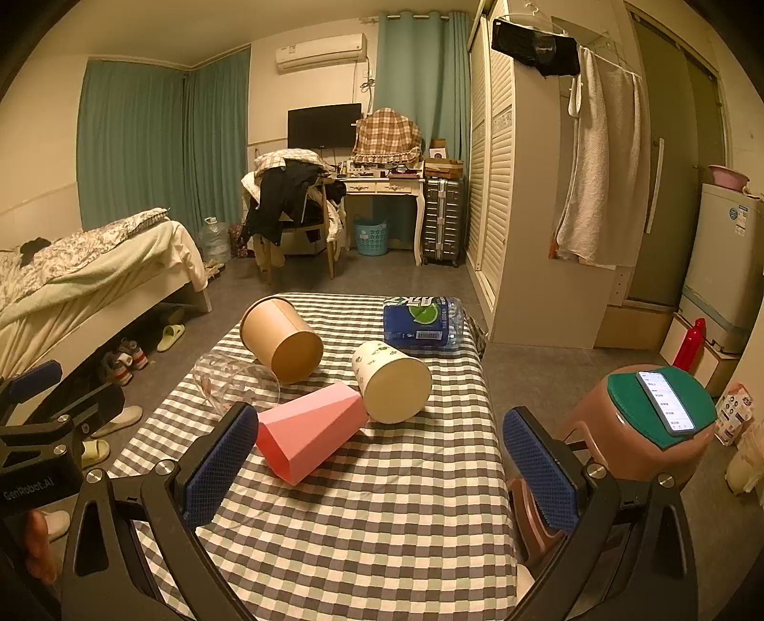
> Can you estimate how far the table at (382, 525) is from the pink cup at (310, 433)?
95 millimetres
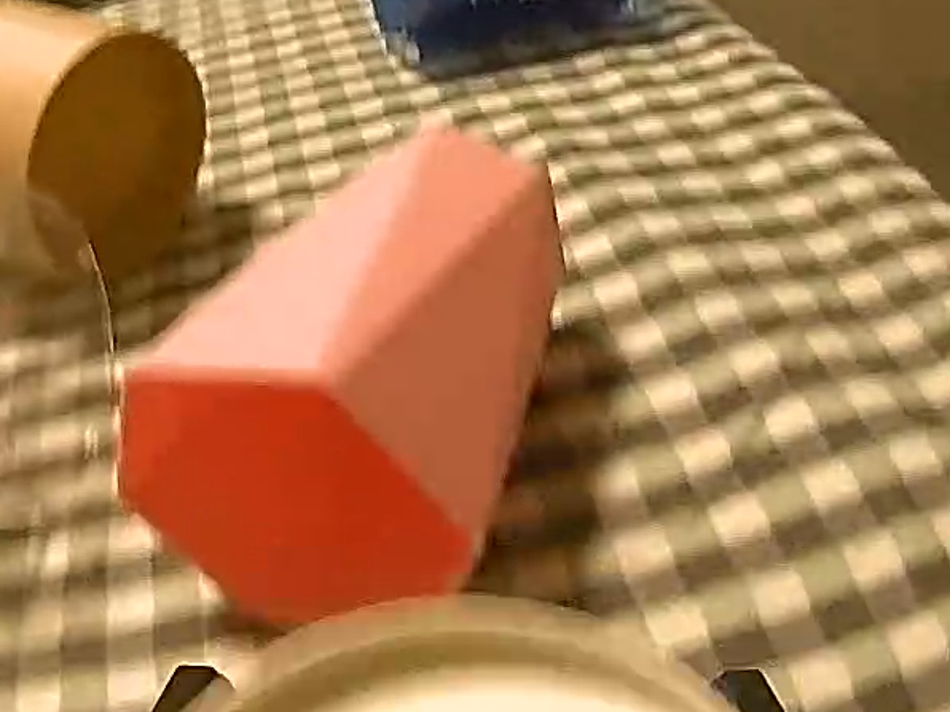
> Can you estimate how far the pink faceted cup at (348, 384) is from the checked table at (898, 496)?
113 millimetres
